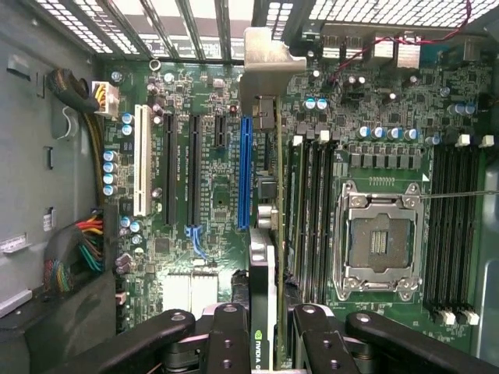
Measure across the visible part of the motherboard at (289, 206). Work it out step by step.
True size: about 30.5 cm
Edge pixels: (117, 206), (478, 207)
Size in pixels = sqrt((478 - 117)^2 + (207 - 206)^2) = 361 px
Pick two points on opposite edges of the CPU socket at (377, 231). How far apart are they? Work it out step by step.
True size: about 8.3 cm
Edge pixels: (376, 291), (379, 193)
Size in pixels = sqrt((379 - 376)^2 + (291 - 193)^2) = 98 px
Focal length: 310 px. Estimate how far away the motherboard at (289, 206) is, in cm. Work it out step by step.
Depth = focal length * true size / size in pixels = 310 * 30.5 / 361 = 26.2 cm
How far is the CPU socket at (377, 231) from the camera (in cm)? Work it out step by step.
Depth = focal length * true size / size in pixels = 310 * 8.3 / 98 = 26.3 cm
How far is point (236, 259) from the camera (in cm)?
25.8
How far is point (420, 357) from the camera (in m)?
0.081
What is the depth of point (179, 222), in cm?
25.4
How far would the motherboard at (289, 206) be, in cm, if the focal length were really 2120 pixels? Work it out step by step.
Depth = focal length * true size / size in pixels = 2120 * 30.5 / 361 = 179.1 cm
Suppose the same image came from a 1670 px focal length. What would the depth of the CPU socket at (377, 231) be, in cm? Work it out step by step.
Depth = focal length * true size / size in pixels = 1670 * 8.3 / 98 = 141.4 cm
